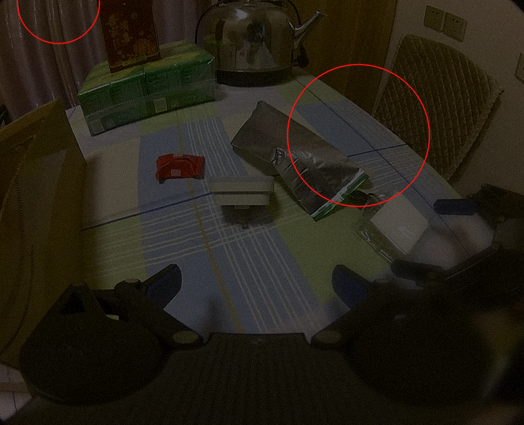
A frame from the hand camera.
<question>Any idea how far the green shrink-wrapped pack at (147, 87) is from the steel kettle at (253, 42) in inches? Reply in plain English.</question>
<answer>Between the green shrink-wrapped pack at (147, 87) and the steel kettle at (253, 42), the distance is 9.9 inches.</answer>
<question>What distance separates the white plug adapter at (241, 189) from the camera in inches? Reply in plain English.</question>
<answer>The estimated depth of the white plug adapter at (241, 189) from the camera is 9.0 inches.</answer>
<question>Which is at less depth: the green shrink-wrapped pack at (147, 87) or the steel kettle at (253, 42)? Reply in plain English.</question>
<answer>Between the green shrink-wrapped pack at (147, 87) and the steel kettle at (253, 42), the one more in the foreground is the green shrink-wrapped pack.</answer>
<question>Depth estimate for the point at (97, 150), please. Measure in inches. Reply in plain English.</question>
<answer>The distance from the camera to the point at (97, 150) comes out to 13.8 inches.</answer>
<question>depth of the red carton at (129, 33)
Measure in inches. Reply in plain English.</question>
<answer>The red carton at (129, 33) has a depth from the camera of 12.3 inches.</answer>
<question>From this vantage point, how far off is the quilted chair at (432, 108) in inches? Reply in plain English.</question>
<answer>From the look of it, the quilted chair at (432, 108) is 24.2 inches from the camera.</answer>
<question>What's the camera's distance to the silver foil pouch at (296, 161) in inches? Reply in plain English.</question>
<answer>The z-distance from the camera to the silver foil pouch at (296, 161) is 10.6 inches.</answer>
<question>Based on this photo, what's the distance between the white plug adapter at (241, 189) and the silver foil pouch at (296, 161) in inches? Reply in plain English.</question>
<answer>The white plug adapter at (241, 189) and the silver foil pouch at (296, 161) sit about 3.1 inches from each other.</answer>
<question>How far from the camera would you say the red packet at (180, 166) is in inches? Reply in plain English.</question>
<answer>The image puts the red packet at (180, 166) at a depth of 11.9 inches.</answer>
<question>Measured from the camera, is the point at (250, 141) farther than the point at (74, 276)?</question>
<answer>yes</answer>
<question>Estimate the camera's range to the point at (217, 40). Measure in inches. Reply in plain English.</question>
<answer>In this image, the depth of the point at (217, 40) is roughly 17.4 inches.</answer>
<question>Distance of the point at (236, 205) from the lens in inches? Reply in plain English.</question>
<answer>The distance from the camera to the point at (236, 205) is 9.6 inches.</answer>
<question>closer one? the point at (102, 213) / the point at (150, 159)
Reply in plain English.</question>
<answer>Of the point at (102, 213) and the point at (150, 159), the camera is closer to the point at (102, 213).</answer>
